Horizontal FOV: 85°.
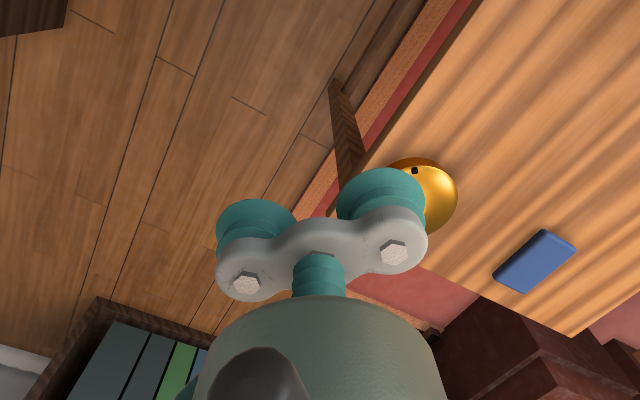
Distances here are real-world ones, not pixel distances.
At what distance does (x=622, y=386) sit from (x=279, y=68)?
1.850 meters

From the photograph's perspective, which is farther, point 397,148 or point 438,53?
point 397,148

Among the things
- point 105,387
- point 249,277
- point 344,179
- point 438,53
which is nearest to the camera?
point 249,277

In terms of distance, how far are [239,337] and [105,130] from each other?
4.692ft

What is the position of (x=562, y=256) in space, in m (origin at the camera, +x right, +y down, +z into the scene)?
(0.369, 0.086, 0.534)

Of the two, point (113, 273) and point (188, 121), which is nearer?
point (188, 121)

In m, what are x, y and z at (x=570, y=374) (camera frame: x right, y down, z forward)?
(0.959, 0.668, 1.342)

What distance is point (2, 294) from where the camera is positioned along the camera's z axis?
1661mm

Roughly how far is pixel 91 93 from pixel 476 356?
1.832 m

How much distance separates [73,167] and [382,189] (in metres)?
1.541

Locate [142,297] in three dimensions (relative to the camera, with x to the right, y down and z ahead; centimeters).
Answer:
(-85.1, 46.7, 168.1)

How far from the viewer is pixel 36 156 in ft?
4.264

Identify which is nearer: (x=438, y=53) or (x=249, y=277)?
(x=249, y=277)

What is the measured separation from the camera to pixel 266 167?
1333 millimetres

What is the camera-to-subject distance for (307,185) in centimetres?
137.5

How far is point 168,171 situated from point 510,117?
121.3 centimetres

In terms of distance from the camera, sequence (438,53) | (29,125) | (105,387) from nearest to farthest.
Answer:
(438,53)
(29,125)
(105,387)

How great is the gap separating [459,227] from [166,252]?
4.456 ft

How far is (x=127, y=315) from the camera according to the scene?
5.491 feet

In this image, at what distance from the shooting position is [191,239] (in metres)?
1.505

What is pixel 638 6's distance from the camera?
37.7 centimetres

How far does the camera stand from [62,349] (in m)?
1.428

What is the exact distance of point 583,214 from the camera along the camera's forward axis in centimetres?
51.6
